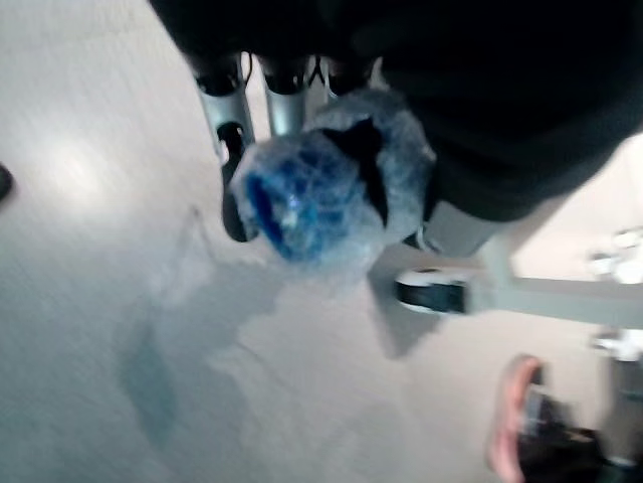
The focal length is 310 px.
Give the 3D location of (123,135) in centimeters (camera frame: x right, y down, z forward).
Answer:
(-25.7, -15.5, 39.8)

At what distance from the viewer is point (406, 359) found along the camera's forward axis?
0.599 m

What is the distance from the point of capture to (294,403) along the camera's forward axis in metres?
0.475

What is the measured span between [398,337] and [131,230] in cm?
46.5

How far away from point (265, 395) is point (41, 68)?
49.1cm

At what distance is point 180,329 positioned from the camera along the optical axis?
0.411 metres

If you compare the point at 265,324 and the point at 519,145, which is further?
the point at 265,324

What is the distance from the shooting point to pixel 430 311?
555mm

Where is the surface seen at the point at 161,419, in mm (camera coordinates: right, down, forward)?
(-203, 194, 385)

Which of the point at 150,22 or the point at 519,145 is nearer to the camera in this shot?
the point at 519,145

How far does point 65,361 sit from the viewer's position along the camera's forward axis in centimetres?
34.9

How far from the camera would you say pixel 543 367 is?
2.736 feet

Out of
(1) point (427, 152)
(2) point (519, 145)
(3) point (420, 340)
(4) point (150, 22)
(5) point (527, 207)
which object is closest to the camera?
(2) point (519, 145)

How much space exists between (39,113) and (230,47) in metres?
0.419

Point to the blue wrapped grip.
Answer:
(322, 185)

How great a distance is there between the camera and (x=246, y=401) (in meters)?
0.439

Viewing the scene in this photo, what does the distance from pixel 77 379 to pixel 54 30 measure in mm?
408

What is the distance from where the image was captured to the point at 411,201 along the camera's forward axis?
0.453 ft
